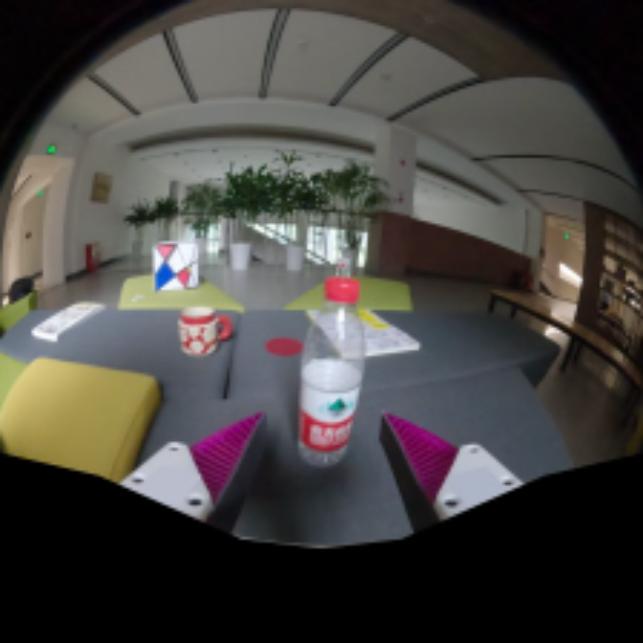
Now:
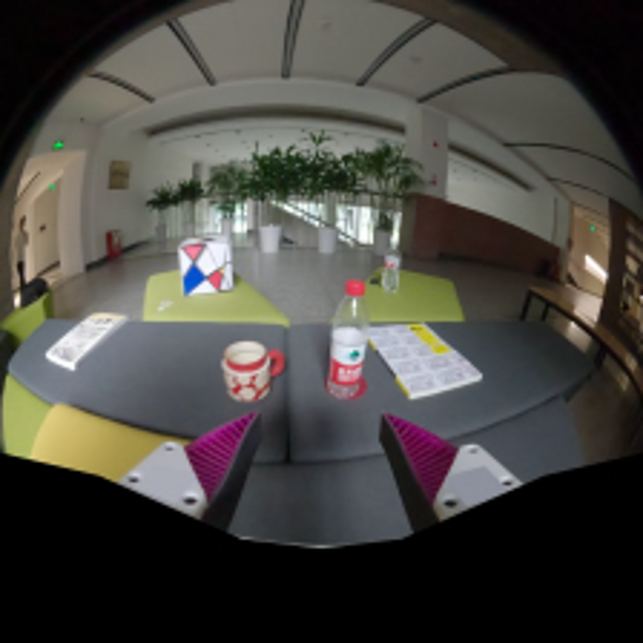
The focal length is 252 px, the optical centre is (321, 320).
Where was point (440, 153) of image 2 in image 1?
[407, 171]
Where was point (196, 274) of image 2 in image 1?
[167, 271]
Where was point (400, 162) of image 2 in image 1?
[367, 180]
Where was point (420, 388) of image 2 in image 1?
[353, 351]
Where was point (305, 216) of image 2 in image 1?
[276, 236]
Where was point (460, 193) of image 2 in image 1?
[427, 210]
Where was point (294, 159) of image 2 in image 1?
[265, 178]
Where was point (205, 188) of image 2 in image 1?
[181, 206]
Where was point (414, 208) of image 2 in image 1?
[380, 225]
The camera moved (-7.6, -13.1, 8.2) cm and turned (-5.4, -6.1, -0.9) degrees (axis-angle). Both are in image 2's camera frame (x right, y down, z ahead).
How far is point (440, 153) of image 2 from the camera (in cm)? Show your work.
Match in image 1: (407, 171)
Lens distortion: too large to triangulate
Depth by eye ≈ 342.1 cm
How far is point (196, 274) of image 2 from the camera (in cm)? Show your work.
Match in image 1: (167, 271)
Lens distortion: too large to triangulate
Depth by eye ≈ 89.4 cm
